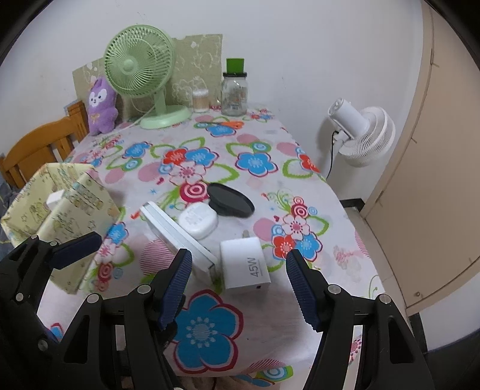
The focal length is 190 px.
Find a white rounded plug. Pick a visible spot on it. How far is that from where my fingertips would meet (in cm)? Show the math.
Where the fingertips would meet: at (240, 256), depth ~ 12.9 cm
White rounded plug: at (198, 220), depth ~ 22.9 cm
Ahead = object depth - fingertip depth = 22.9 - 12.9 = 10.0 cm
Right of the fingertips ~ -5.2 cm
Down from the fingertips ~ -1.7 cm
Straight-line distance = sqrt(ahead**2 + right**2 + down**2) = sqrt(10.0**2 + (-5.2)**2 + (-1.7)**2) = 11.4 cm
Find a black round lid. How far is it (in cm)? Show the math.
Position in the image: (229, 204)
Opposite edges: (207, 194), (253, 213)
Size in the image = sqrt((253 - 207)**2 + (213 - 194)**2) = 50 px
Actual size ~ 6.7 cm
Distance = focal length * actual size / size in the image = 190 * 6.7 / 50 = 25.5 cm
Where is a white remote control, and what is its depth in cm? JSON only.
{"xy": [177, 237], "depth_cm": 18.5}
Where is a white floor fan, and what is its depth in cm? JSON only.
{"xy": [363, 135], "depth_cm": 54.9}
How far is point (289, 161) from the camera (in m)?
0.36
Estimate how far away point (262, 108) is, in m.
0.61
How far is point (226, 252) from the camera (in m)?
0.19
